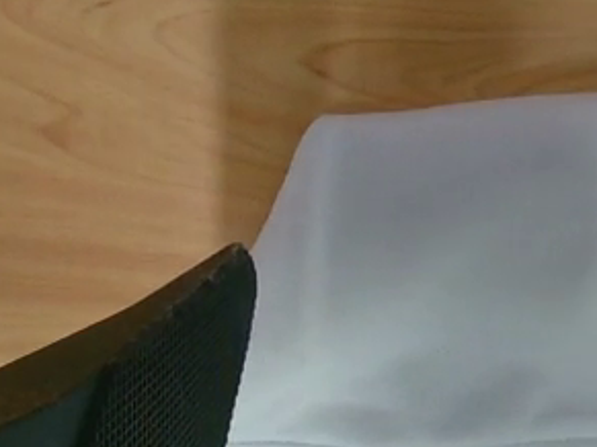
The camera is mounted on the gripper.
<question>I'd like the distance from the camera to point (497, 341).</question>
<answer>Approximately 18.3 cm</answer>
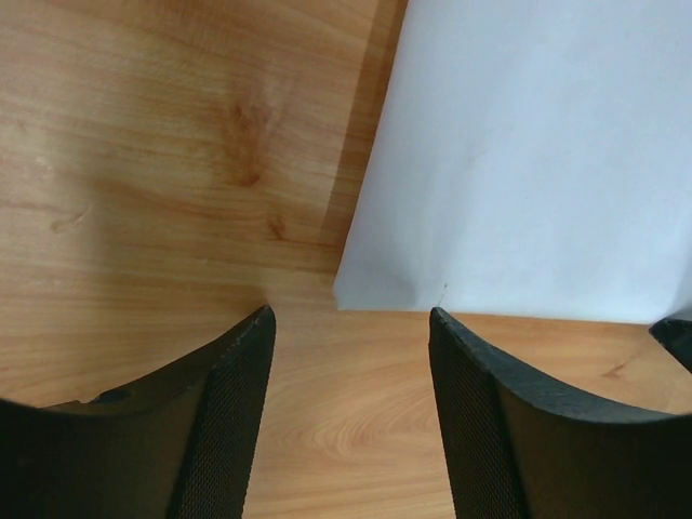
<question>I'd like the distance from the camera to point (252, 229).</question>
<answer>Approximately 13.7 cm</answer>
